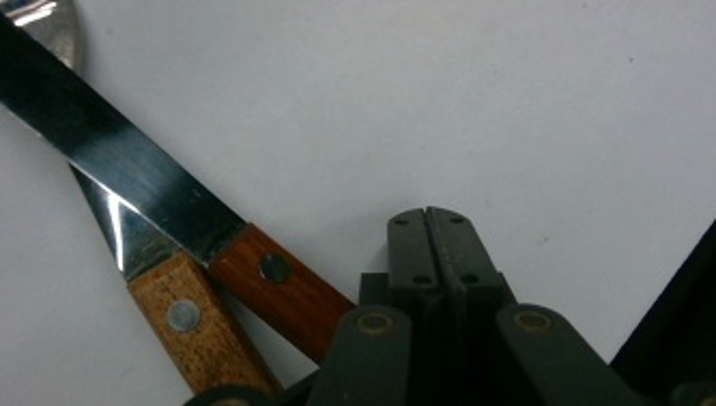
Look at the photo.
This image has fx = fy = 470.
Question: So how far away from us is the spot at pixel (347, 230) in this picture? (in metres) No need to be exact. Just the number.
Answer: 0.11

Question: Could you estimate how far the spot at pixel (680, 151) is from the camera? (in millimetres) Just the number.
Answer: 124

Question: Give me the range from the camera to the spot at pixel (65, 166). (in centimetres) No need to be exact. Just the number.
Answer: 10

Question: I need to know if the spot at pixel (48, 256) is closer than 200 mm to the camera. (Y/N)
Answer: Y

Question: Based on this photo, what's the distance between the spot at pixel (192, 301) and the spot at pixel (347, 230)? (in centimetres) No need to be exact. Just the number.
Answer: 4

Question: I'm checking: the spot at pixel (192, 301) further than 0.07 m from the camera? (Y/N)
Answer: Y

